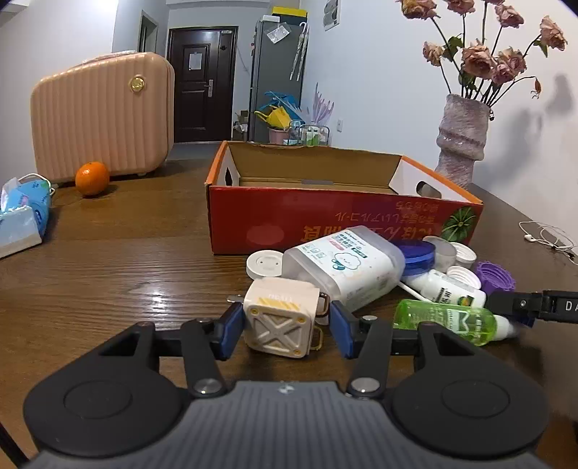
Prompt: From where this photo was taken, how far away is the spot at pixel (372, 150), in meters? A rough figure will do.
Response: 1.41 meters.

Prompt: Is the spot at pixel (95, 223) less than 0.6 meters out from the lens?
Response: Yes.

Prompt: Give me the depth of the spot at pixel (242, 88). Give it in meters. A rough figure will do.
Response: 4.00 meters.

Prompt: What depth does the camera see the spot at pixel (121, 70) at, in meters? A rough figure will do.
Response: 0.33 meters.

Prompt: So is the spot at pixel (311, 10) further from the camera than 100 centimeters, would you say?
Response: Yes.

